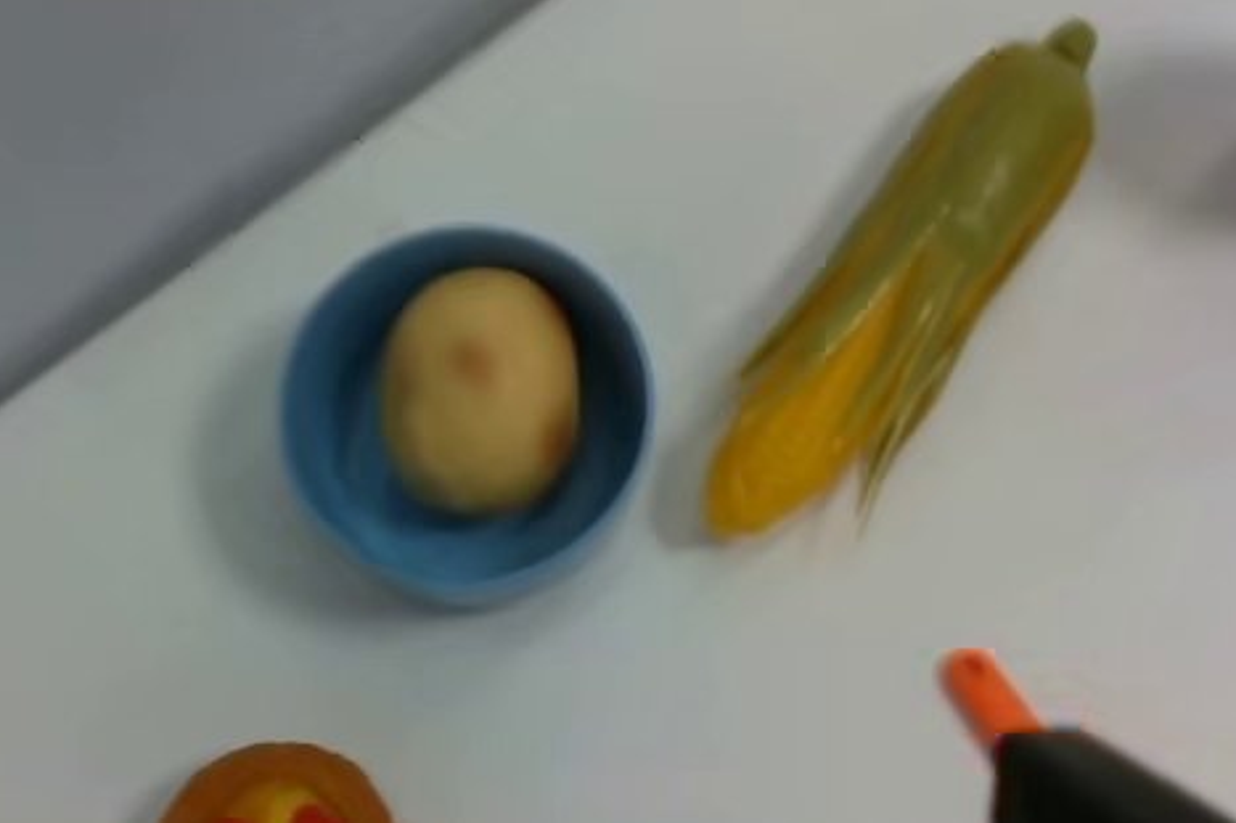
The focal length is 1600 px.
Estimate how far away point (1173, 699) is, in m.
0.469
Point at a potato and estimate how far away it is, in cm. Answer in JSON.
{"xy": [480, 387], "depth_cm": 45.4}
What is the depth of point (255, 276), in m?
0.552
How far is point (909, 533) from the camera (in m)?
0.495
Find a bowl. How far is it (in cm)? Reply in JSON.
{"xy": [337, 485], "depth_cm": 50.2}
